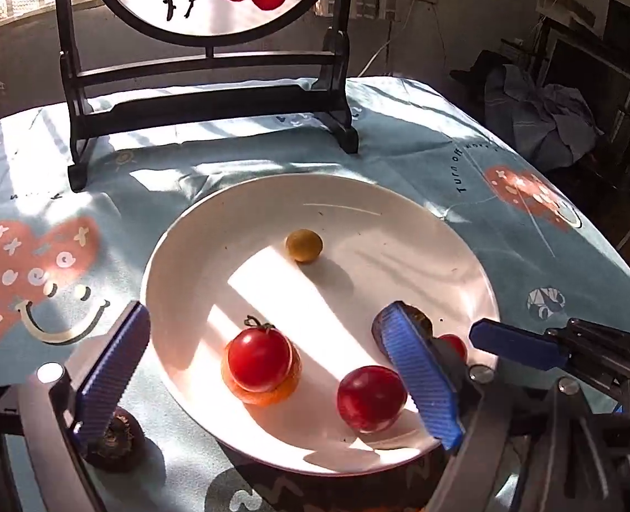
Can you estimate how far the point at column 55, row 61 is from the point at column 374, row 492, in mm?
1126 millimeters
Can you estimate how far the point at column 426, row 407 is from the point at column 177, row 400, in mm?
127 millimeters
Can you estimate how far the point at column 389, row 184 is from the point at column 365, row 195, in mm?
78 millimeters
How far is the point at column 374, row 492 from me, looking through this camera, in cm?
16.0 centimeters
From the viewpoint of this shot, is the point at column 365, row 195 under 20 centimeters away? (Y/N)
N
